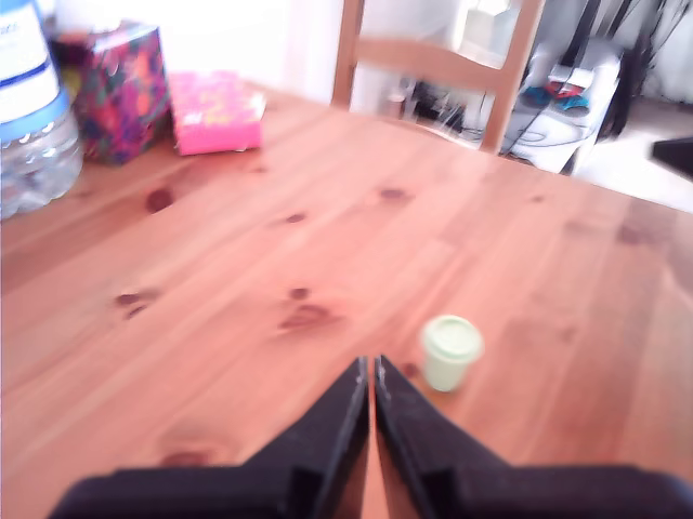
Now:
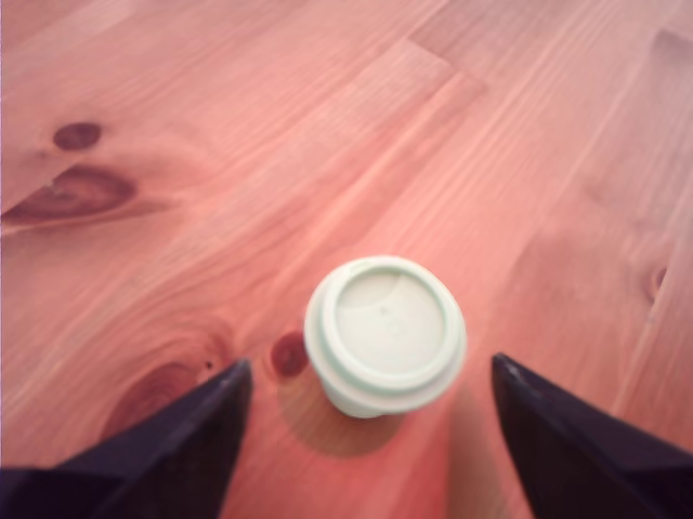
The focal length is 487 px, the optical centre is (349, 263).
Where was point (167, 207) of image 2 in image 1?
[343, 318]
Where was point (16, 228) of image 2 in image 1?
[286, 330]
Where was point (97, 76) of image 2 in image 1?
[299, 268]
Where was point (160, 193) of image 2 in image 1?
[339, 313]
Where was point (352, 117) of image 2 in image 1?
[415, 275]
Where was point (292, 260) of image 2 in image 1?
[402, 335]
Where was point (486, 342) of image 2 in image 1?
[494, 362]
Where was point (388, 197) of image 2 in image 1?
[439, 307]
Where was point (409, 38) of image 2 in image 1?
[437, 238]
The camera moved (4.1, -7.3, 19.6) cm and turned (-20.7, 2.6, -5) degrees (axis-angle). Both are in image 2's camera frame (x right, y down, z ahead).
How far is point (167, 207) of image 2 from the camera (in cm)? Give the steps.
Same point in image 1: (343, 318)
Lens distortion: small
Without the rotation = (343, 318) rotated by (20.7, -2.6, 5) degrees = (323, 138)
Parallax in x = 323 - 167 = 156 px
Pixels from centre = 323 - 349 = -26 px
Depth = (focal length * move right - pixels from centre * move ahead) / parallax = (487 * 4.1 - (-26) * 19.6) / 156 = (1996.7 - (-509.6)) / 156 = 2506.3 / 156 = 16.1 cm
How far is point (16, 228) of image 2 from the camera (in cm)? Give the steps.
Same point in image 1: (286, 330)
Lens distortion: small
Without the rotation = (286, 330) rotated by (20.7, -2.6, 5) degrees = (264, 145)
Parallax in x = 264 - 16 = 248 px
Pixels from centre = 264 - 349 = -85 px
Depth = (focal length * move right - pixels from centre * move ahead) / parallax = (487 * 4.1 - (-85) * 19.6) / 248 = (1996.7 - (-1666)) / 248 = 3662.7 / 248 = 14.8 cm
